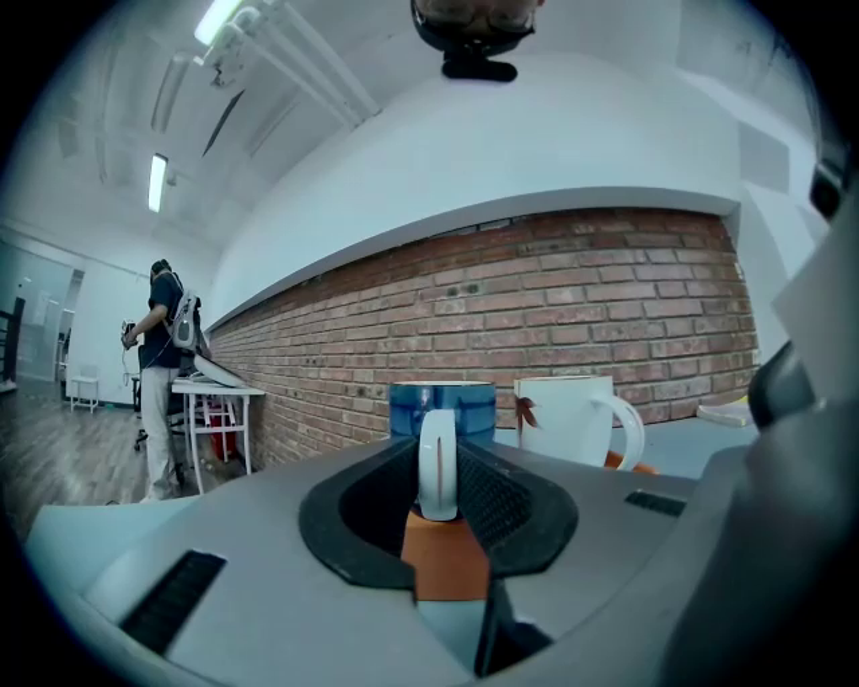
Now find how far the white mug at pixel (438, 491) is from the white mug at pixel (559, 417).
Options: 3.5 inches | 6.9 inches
3.5 inches
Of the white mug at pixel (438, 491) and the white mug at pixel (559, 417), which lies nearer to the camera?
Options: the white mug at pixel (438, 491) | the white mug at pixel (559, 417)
the white mug at pixel (438, 491)
